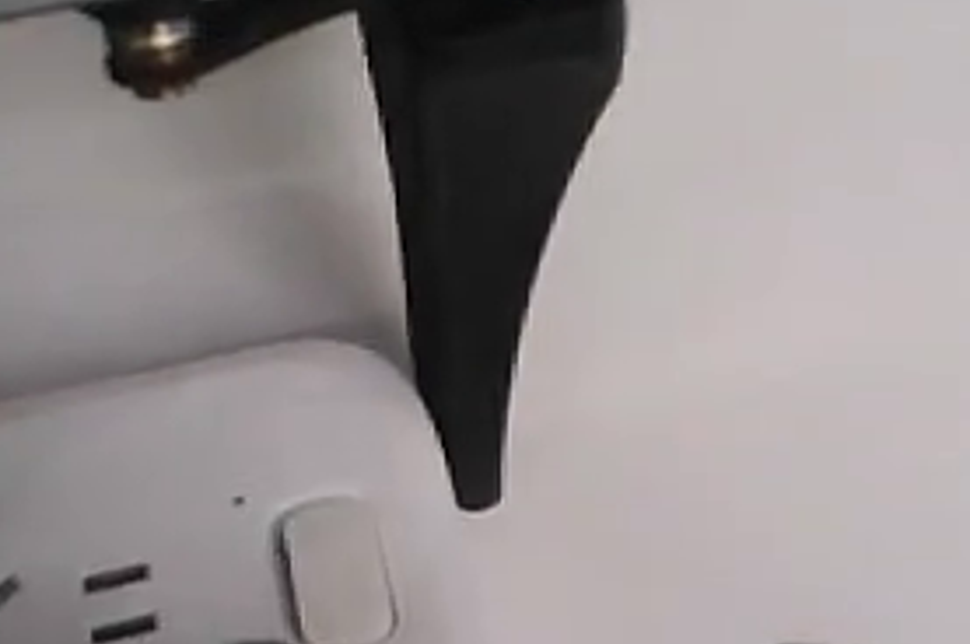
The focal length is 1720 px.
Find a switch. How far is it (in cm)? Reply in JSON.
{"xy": [327, 537], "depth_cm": 20.6}
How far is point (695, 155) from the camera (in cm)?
26.1
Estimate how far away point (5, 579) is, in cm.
20.2
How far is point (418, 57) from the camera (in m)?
0.176
